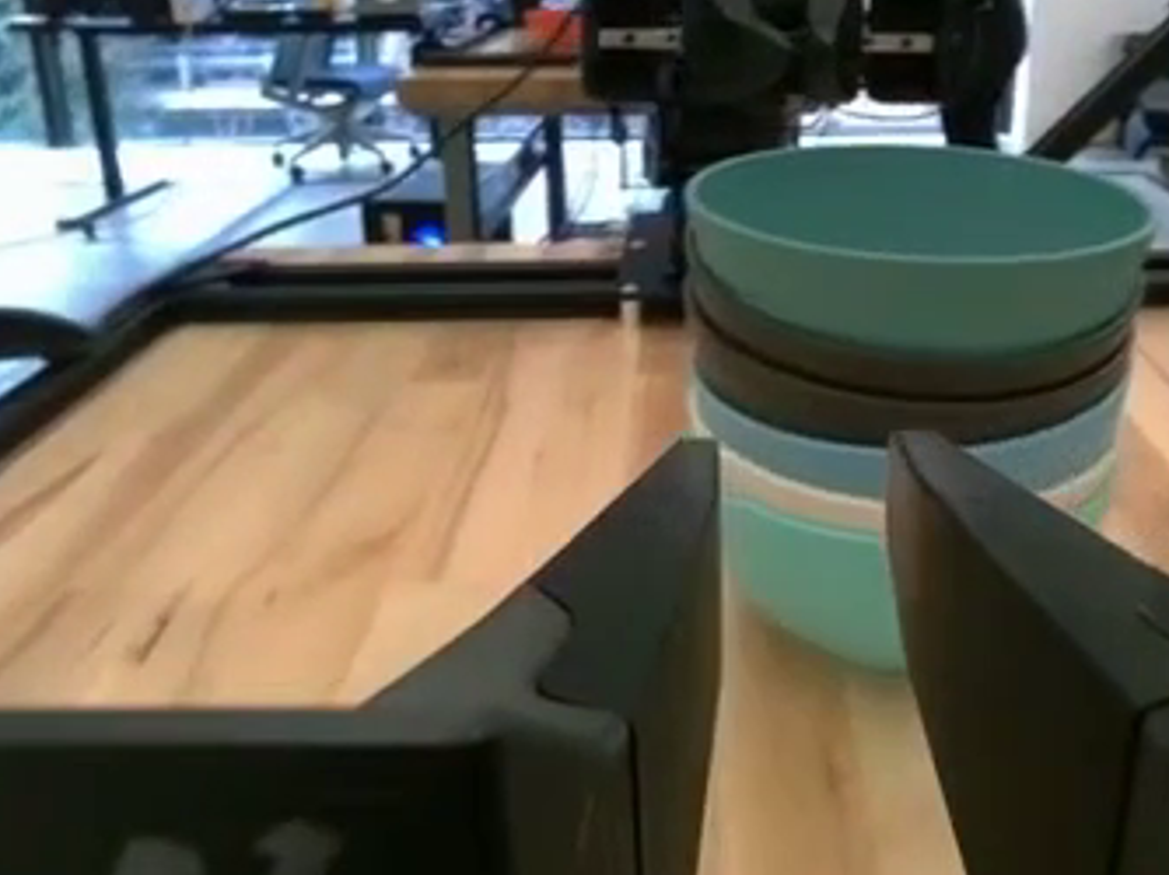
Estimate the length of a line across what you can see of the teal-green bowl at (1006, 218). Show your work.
True size ≈ 13.2 cm
Edge pixels: (694, 252), (1146, 252)
Size in pixels = 1146 − 694 = 452 px
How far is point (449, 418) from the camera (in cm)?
61.0
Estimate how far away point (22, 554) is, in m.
0.48
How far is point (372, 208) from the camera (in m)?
2.68
